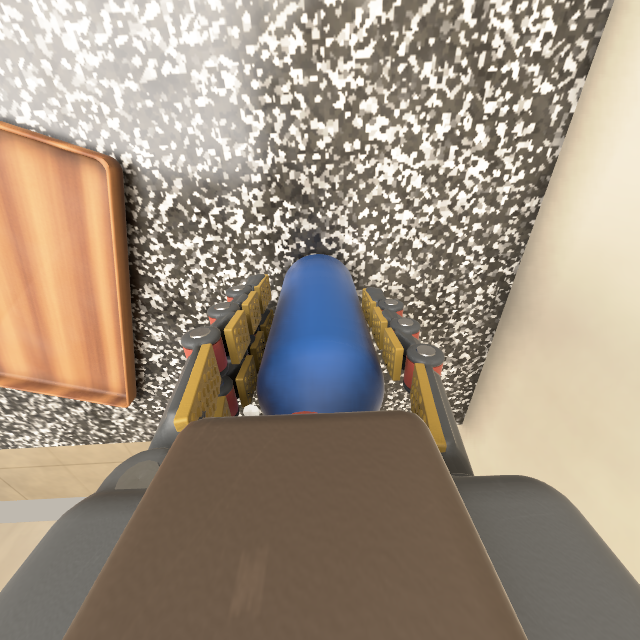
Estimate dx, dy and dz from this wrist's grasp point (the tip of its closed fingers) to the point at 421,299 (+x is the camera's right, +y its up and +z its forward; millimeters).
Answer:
(103, 16, 91)

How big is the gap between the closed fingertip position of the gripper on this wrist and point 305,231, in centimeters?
9.1

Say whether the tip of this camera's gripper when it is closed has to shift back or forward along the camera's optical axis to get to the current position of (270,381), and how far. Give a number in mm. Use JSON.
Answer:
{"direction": "back", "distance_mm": 53}

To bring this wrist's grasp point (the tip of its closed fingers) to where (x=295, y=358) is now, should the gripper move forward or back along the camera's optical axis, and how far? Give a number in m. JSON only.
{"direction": "back", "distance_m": 0.056}

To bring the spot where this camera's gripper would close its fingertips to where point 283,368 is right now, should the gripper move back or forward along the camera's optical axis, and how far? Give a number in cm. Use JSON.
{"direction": "back", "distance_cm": 5.6}

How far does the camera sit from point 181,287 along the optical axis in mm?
246

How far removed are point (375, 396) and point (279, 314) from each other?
74 mm

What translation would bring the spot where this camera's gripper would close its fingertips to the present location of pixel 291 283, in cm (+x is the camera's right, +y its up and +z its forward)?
(-1.9, 2.2, 2.0)

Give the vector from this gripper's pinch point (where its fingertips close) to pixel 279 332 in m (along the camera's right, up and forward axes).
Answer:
(-0.019, -0.011, -0.034)

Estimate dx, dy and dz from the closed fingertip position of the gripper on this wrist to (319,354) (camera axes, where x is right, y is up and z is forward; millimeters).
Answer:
(2, -19, -57)

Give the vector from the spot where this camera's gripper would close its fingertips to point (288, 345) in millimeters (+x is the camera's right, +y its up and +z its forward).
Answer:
(-13, -16, -50)

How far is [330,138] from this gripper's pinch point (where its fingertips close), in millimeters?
130

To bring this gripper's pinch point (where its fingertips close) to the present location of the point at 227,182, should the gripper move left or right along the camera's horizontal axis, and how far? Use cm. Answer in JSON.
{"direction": "left", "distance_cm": 7.0}

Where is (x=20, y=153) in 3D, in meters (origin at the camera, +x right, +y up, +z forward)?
(-0.216, 0.120, 0.187)

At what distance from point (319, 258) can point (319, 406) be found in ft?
0.47

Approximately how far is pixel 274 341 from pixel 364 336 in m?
0.05

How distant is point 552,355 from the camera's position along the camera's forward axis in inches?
8.43

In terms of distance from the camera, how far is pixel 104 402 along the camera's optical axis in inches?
11.74

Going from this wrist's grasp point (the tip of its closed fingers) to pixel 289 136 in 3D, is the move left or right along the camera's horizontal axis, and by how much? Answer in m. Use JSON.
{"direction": "left", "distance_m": 0.020}

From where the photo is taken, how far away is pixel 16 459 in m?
1.87
